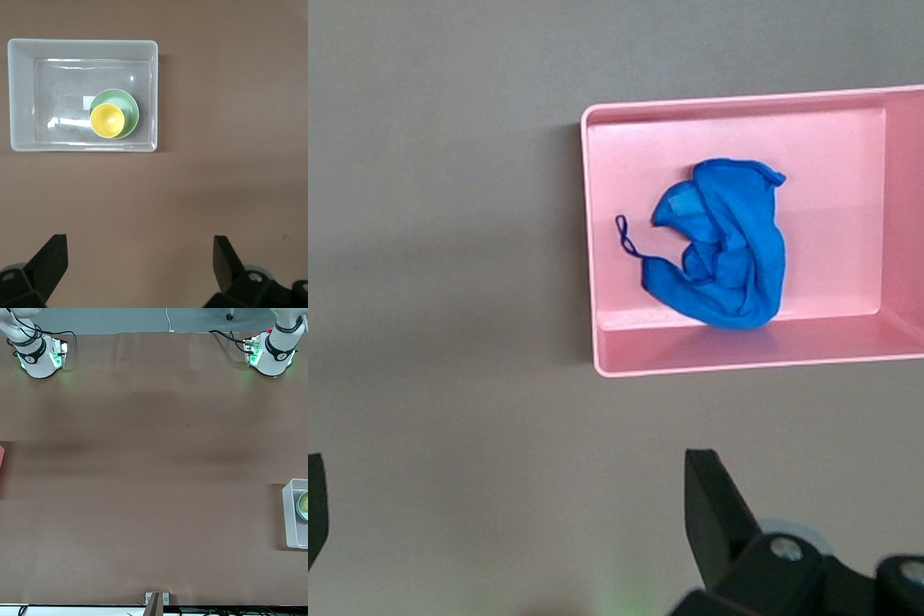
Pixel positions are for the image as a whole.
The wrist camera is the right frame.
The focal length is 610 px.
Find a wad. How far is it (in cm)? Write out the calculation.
Pixel: (731, 253)
Edge pixels: (701, 162), (701, 321)
Size in pixels = 321 - 162 = 159 px
True size ≈ 16.1 cm
Depth = focal length × true size / size in pixels = 610 × 16.1 / 159 = 61.8 cm
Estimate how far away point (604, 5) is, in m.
0.593
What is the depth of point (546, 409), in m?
0.666
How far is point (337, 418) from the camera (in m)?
0.670
